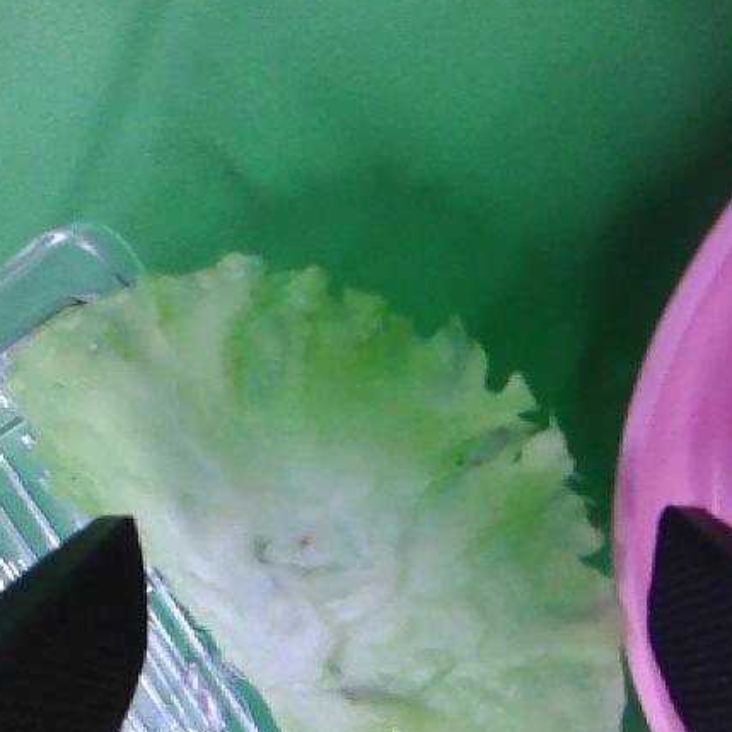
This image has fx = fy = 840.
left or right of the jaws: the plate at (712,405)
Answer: For the plate at (712,405), it's right.
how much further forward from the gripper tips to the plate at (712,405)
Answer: 2.4 cm or so.
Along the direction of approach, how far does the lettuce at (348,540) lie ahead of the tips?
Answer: Roughly 1.0 cm.
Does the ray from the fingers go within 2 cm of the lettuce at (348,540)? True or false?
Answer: True.
